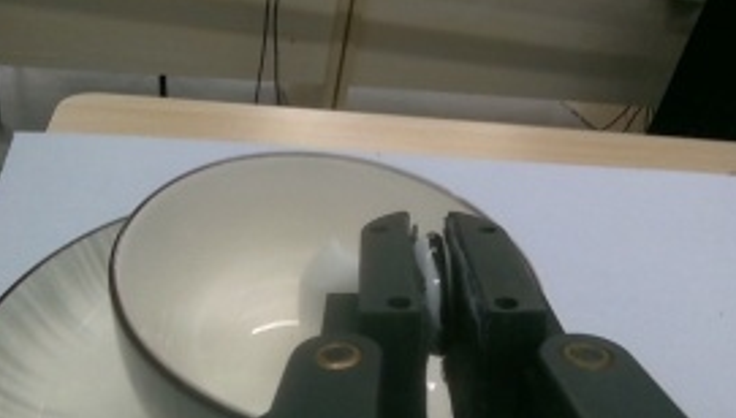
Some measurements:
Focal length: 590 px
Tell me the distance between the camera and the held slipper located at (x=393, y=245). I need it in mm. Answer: I can't see the held slipper here.
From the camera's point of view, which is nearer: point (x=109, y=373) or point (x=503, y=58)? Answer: point (x=109, y=373)
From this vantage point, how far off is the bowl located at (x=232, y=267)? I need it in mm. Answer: 191 mm
